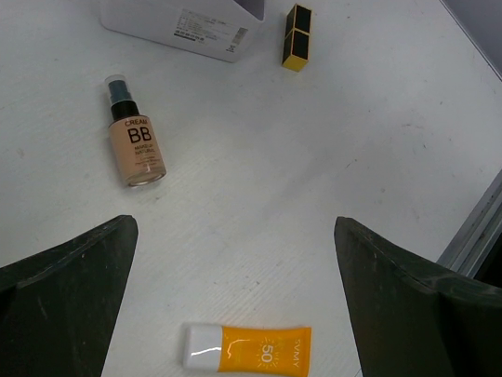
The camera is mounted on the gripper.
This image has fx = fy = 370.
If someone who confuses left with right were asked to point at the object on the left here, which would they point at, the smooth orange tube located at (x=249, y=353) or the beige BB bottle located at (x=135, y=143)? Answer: the smooth orange tube
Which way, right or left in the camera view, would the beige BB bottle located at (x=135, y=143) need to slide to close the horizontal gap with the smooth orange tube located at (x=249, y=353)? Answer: right
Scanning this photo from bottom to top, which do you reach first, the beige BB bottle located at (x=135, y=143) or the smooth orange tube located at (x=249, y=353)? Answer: the smooth orange tube
